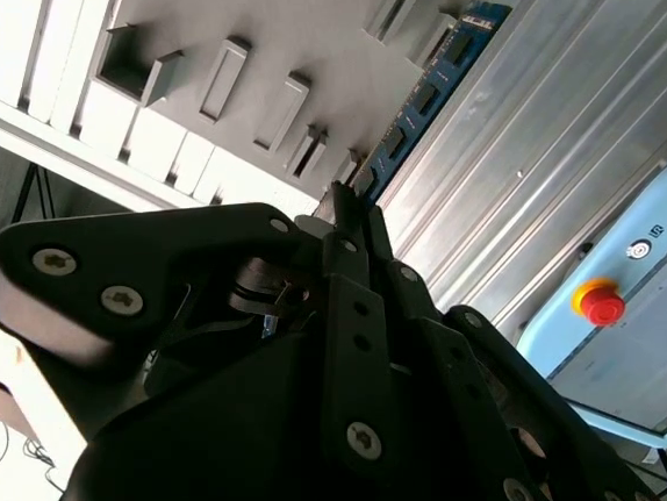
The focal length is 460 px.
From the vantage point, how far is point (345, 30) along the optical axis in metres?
0.31

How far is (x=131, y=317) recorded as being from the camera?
0.07 m

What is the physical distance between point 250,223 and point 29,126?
33.3 cm

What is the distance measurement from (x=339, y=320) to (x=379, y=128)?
0.28 m

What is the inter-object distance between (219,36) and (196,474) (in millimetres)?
313

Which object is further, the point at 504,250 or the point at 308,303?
the point at 504,250

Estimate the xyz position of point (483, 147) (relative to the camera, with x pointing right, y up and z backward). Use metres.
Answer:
(0.115, 0.079, -0.357)

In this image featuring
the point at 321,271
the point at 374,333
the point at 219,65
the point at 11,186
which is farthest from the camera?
the point at 11,186

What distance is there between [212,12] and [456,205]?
0.23m

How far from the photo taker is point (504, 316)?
1.441 feet

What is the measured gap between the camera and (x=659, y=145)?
1.177ft

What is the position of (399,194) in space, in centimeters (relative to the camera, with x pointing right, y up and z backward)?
(5.3, 4.5, -37.7)

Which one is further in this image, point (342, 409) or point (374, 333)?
point (374, 333)

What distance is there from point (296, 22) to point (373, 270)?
23.5cm

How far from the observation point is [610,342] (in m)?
0.41

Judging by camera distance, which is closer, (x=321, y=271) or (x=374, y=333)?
(x=374, y=333)

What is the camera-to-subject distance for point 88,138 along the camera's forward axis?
0.35 meters

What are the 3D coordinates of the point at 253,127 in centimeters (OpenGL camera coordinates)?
(-5.9, 9.2, -34.1)

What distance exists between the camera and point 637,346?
413mm

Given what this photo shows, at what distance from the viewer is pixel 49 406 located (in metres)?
0.07

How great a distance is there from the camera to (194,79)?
0.32 metres

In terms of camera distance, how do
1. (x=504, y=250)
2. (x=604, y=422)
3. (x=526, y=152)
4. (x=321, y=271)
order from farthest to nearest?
(x=604, y=422), (x=504, y=250), (x=526, y=152), (x=321, y=271)

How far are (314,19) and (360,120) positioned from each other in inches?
2.97
